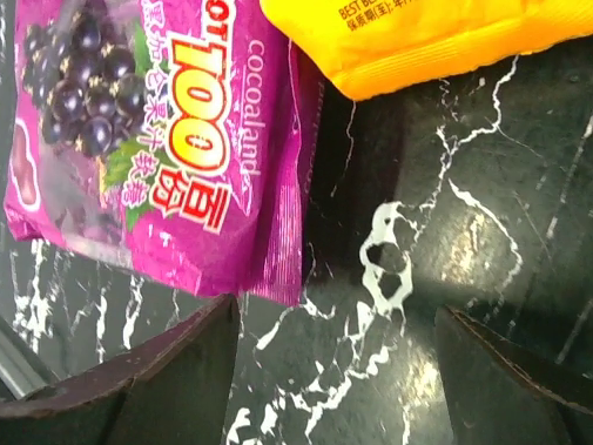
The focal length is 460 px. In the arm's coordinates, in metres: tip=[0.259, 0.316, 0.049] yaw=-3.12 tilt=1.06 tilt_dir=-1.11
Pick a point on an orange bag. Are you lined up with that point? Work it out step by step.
Orange bag: pixel (462, 17)
Going straight down, the gripper lands at: (387, 309)
Gap right in the image ≈ 0.049 m
Gap up in the image ≈ 0.079 m
Image right, in the arm's axes = (cos(yaw), sin(yaw)) = (cos(-3.12), sin(-3.12)) = (-1.000, -0.022)
Image up, in the arm's axes = (-sin(yaw), cos(yaw)) = (0.022, -1.000)
Move = gap right × image right + gap up × image up = 0.049 × (-1.000, -0.022) + 0.079 × (0.022, -1.000) = (-0.047, -0.080) m
Target = tip + move = (0.259, 0.316) + (-0.047, -0.080) = (0.212, 0.236) m
Length of the move = √((-0.047)² + (-0.080)²) = 0.093 m
Lined up (within 0.02 m)? 0.093 ≥ 0.02, so no
